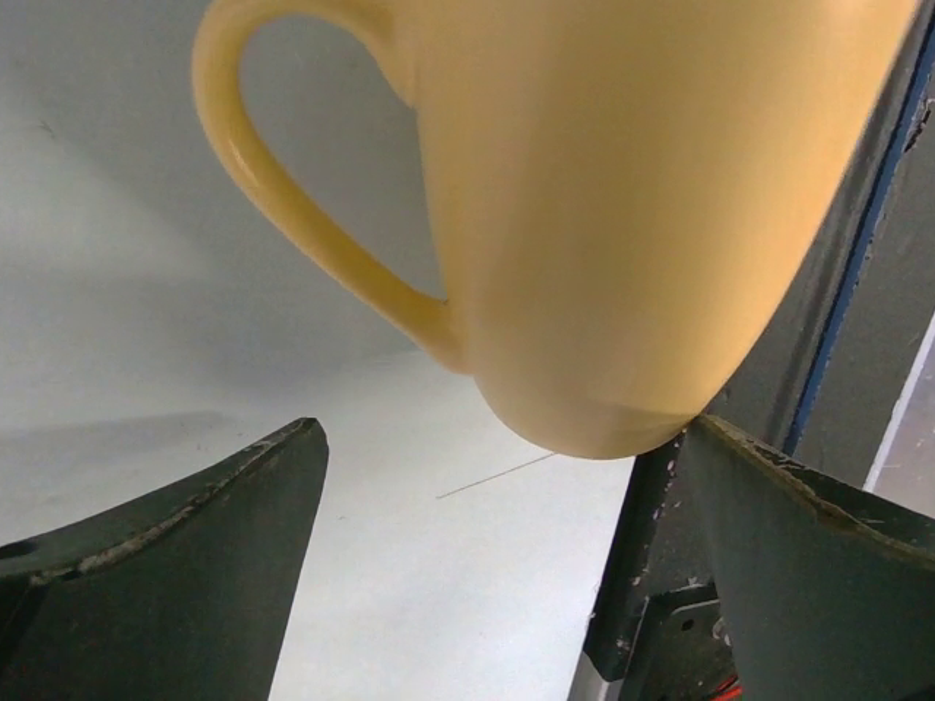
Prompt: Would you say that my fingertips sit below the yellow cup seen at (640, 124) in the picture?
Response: Yes.

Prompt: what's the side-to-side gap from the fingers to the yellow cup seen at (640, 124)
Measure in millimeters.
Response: My estimate is 19 mm to the right.

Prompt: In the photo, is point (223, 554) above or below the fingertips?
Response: In the photo, point (223, 554) is below the fingertips.

